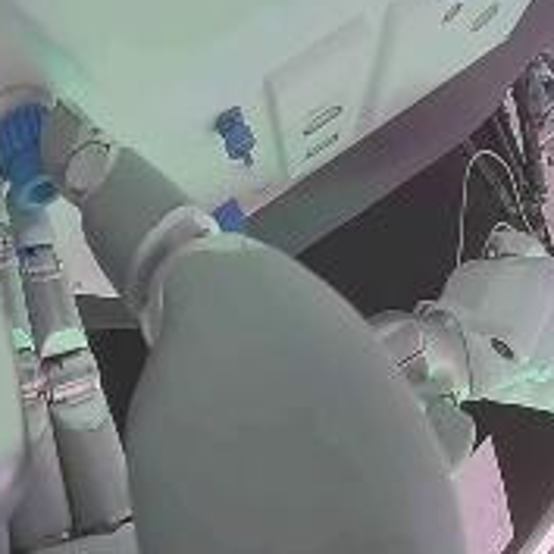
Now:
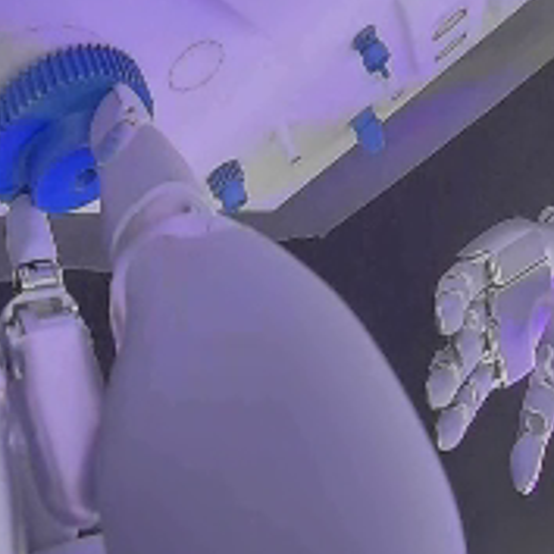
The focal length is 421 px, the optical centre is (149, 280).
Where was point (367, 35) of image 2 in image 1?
[232, 117]
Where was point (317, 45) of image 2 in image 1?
[172, 116]
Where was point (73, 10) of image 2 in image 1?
out of view
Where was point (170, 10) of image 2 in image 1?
out of view
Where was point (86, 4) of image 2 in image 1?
out of view
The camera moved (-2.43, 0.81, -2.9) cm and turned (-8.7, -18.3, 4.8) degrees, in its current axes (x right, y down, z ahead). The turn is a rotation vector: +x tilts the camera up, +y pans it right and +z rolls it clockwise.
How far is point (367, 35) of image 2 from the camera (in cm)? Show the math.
Match in image 1: (232, 117)
Lens distortion: too large to triangulate
Estimated depth ≈ 17.8 cm
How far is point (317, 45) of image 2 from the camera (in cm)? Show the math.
Match in image 1: (172, 116)
Lens distortion: too large to triangulate
Estimated depth ≈ 17.3 cm
